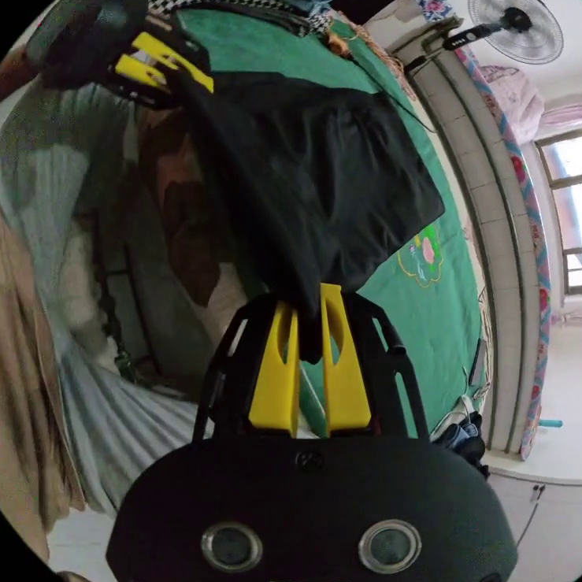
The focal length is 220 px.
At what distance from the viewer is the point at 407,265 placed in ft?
1.401

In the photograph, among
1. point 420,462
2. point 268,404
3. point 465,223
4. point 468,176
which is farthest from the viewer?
point 468,176

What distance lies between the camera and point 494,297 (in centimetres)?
109.9

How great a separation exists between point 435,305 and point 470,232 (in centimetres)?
54.0

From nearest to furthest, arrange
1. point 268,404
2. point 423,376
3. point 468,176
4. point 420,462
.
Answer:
point 420,462 → point 268,404 → point 423,376 → point 468,176

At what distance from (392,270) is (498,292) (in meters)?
1.370

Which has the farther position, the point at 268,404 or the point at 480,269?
the point at 480,269

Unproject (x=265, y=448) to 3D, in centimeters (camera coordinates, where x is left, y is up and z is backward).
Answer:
(0.8, -4.0, -4.8)

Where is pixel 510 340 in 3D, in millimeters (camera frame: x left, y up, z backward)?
(-1571, -365, -1061)

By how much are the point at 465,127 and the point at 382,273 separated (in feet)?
4.372

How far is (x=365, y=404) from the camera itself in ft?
0.203

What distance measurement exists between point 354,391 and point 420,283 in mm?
469

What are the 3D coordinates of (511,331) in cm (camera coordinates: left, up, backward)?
(-154.3, -29.5, -104.2)

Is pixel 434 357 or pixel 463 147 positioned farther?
pixel 463 147

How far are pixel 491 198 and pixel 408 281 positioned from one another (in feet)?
3.899

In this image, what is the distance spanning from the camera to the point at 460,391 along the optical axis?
0.523m

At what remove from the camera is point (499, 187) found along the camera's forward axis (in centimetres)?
83.0

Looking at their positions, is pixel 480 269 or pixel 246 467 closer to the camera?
pixel 246 467

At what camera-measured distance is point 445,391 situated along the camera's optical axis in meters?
0.470

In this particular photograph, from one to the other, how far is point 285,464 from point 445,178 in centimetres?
87.0

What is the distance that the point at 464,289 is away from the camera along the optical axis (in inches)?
22.70

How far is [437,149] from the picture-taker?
631mm

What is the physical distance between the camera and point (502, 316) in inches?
42.42
